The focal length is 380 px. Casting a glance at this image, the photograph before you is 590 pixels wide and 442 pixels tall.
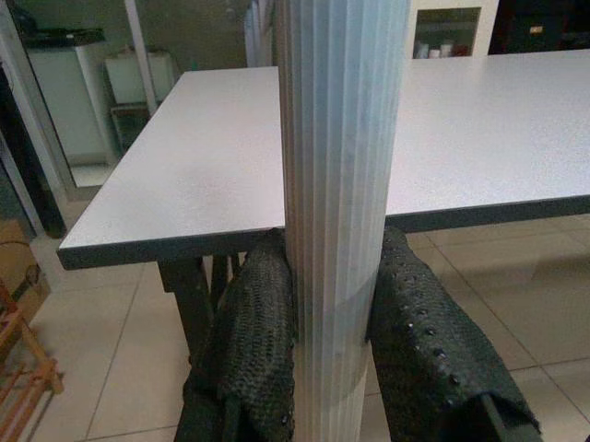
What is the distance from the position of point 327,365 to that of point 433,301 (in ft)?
0.12

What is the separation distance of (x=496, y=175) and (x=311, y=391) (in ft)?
0.90

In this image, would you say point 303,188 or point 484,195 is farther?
point 484,195

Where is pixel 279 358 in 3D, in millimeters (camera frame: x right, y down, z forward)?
(-2, 22, 57)

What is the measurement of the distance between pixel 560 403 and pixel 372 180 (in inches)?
42.59

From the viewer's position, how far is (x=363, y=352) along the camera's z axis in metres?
0.09

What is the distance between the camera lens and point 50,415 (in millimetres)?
877

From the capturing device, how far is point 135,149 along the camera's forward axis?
1.292ft

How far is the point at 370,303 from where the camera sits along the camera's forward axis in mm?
80

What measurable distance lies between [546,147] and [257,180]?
0.906 ft

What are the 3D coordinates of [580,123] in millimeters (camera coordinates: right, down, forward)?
(317, -106, 403)

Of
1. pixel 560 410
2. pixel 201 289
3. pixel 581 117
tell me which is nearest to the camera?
pixel 201 289

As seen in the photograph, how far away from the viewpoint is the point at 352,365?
0.09 meters

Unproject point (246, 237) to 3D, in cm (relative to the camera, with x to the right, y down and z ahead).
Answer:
(-3.2, 1.2, 24.8)

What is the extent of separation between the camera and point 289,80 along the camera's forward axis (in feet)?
0.20

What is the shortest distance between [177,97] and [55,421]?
0.81 meters

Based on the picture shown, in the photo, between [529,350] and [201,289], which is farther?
[529,350]

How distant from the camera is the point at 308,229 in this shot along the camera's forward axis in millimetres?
70

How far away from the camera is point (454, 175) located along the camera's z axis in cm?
30.3

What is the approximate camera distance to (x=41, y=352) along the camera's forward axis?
0.86 m

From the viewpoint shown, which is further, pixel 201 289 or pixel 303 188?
pixel 201 289

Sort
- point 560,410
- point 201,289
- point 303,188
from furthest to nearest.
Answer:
point 560,410 > point 201,289 > point 303,188

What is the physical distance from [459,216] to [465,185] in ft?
0.13
